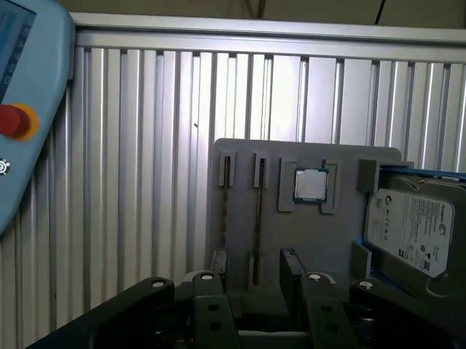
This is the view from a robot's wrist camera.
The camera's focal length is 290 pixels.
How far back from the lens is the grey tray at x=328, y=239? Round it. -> about 0.32 meters
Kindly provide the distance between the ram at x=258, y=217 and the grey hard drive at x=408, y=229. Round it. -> about 0.14 meters
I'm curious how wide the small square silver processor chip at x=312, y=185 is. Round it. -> about 0.03 meters
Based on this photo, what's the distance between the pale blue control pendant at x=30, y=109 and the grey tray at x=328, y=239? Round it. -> about 0.34 meters
